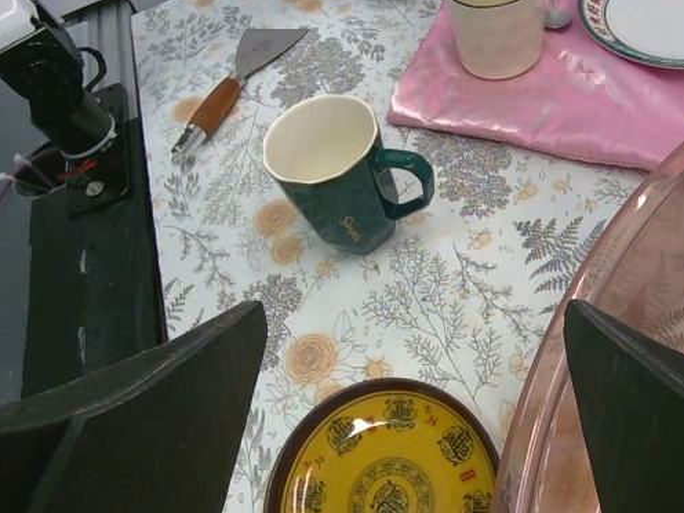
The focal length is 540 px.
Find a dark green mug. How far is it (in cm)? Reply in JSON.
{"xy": [327, 159], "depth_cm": 39.4}
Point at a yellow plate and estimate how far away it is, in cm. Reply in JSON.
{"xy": [382, 486], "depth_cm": 33.9}
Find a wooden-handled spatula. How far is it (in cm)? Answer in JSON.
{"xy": [259, 46], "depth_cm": 64.2}
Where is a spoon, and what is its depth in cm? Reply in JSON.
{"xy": [557, 18], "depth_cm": 54.3}
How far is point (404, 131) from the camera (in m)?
0.517
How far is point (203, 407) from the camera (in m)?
0.107
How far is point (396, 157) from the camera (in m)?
0.364
